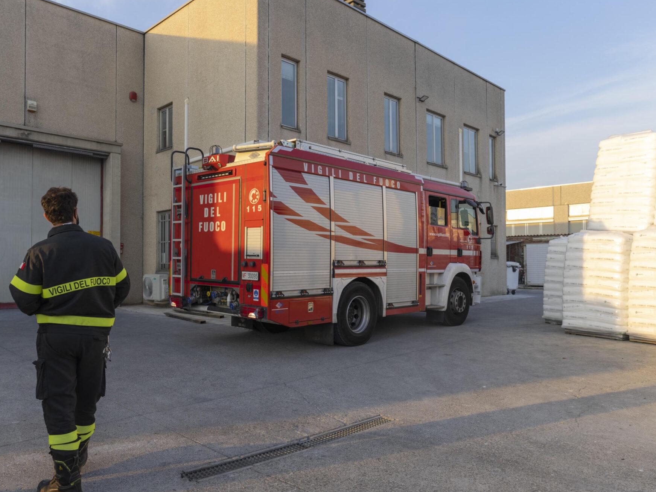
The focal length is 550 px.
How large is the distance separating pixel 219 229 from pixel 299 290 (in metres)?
1.56

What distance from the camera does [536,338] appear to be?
10.0m

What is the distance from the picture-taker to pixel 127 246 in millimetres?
14720

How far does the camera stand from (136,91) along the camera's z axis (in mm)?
15056

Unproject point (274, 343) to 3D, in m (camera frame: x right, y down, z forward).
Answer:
(-0.88, 1.57, 8.82)

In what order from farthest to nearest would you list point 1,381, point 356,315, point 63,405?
point 356,315
point 1,381
point 63,405

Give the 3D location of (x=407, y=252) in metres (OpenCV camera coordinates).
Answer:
(1.39, 0.11, 9.93)

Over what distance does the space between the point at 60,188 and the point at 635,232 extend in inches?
371

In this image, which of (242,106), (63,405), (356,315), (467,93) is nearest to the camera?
(63,405)

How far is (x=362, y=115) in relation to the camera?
15.0 metres

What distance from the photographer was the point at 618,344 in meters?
9.46

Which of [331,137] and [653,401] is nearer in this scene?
[653,401]

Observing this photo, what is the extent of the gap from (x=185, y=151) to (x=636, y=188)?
25.1ft

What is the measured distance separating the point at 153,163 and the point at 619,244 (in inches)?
443

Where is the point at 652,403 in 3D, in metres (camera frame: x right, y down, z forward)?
(3.27, 1.60, 5.86)

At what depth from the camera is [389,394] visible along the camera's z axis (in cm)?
594

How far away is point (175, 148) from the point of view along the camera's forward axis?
14.5 metres

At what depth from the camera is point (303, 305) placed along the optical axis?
25.8 feet

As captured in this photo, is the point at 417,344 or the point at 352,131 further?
the point at 352,131

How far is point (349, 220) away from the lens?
872 cm

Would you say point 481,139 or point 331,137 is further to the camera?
point 481,139

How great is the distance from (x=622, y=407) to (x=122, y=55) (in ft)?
46.8

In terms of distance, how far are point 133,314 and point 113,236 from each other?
256cm
